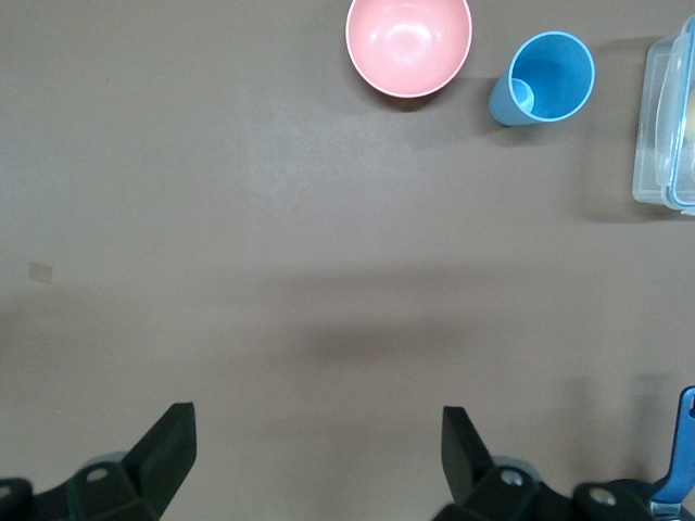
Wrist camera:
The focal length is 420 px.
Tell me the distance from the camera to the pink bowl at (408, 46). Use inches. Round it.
19 inches

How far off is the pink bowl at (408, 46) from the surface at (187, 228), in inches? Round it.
14 inches

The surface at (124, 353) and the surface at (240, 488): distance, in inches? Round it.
10 inches

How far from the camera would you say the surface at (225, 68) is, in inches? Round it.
20 inches

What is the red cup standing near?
The cup is blue, not red; it's near the bowl

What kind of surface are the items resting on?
A plain, smooth greyish surface

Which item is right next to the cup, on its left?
A pink bowl

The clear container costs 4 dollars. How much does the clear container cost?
4 dollars

